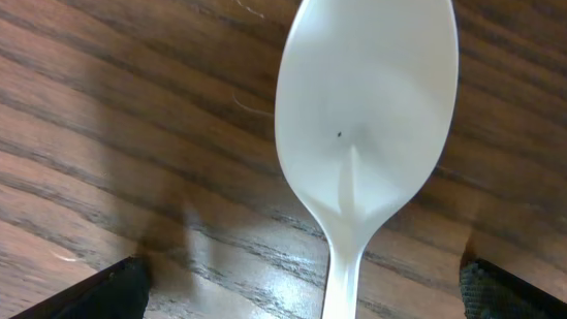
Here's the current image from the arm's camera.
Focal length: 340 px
Please determine how far apart the surface at (215, 43) and the surface at (229, 118) are. (Unit: meters)
~0.018 m
How far apart, point to point, are the surface at (237, 280) and the surface at (560, 156) in meters?
~0.094 m
Give me the depth of the surface at (215, 43). (Unit: meters)
~0.080 m
Is the surface at (560, 156) less than 0.2 m from the camera?
yes
Along the viewing direction, how far away is the surface at (237, 280) in meters?
~0.099 m
From where this photo was taken, how far away is the surface at (415, 75) in meters?
~0.077 m
From the camera, how far is the surface at (229, 118) in meters?
~0.085 m
